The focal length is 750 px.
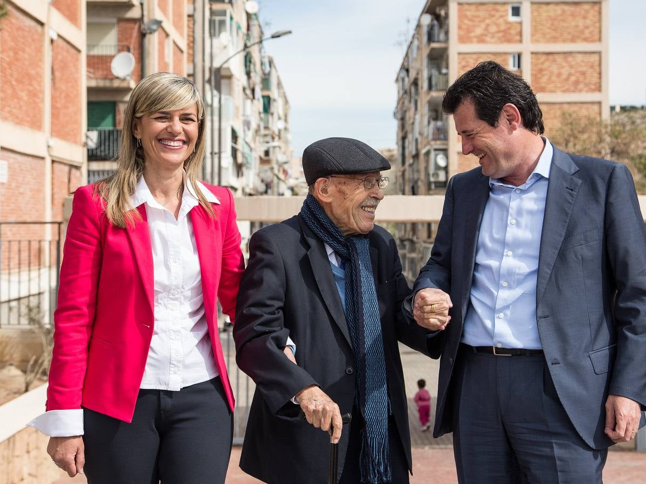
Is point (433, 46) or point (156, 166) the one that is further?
point (433, 46)

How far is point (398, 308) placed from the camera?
2.95 meters

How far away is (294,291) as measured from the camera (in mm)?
2747

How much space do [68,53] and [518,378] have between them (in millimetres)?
18712

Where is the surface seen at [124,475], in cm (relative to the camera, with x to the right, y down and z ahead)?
(-62, 74, 237)

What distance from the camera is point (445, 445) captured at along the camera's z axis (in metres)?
7.98

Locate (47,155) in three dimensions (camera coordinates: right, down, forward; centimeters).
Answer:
(-629, -198, 1719)

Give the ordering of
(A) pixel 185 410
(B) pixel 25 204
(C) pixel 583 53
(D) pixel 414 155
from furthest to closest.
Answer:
(D) pixel 414 155 > (C) pixel 583 53 > (B) pixel 25 204 > (A) pixel 185 410

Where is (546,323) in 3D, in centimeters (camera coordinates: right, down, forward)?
(76, 28, 255)

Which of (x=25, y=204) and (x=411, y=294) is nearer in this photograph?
(x=411, y=294)

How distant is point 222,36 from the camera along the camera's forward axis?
33891mm

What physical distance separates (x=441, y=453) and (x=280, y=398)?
497 centimetres

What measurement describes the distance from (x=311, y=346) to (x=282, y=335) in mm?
156

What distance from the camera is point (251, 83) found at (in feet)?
156

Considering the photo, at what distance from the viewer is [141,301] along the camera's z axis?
2445mm

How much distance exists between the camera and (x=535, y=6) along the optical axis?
36180 mm

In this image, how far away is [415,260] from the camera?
48879 mm

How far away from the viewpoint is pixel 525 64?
119ft

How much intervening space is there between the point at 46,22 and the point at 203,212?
52.4ft

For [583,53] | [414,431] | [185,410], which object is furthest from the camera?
[583,53]

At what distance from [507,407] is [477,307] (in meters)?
0.36

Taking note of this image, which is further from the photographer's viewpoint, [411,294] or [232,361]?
[232,361]

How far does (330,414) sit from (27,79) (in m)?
15.6
